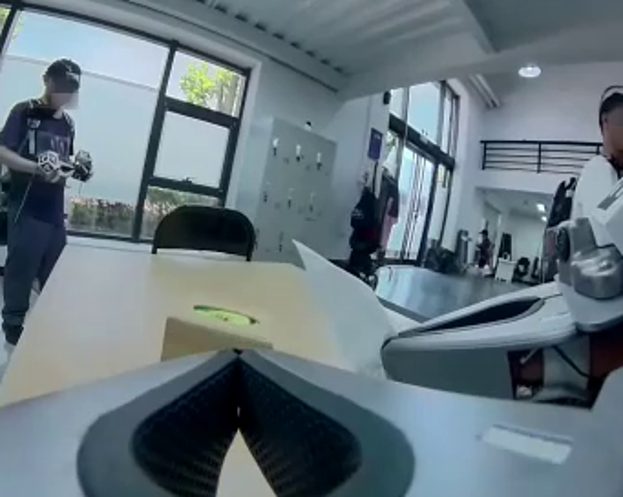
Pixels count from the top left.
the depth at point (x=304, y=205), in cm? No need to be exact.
254 centimeters or so.

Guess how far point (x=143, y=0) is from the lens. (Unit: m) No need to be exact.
Point (x=143, y=0) sits about 1.40 meters away.

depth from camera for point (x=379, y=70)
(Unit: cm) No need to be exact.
Approximately 265 centimeters.

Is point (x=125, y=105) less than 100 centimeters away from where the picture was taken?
no

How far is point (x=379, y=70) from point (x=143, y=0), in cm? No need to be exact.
approx 239 centimeters

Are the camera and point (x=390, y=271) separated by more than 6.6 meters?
no

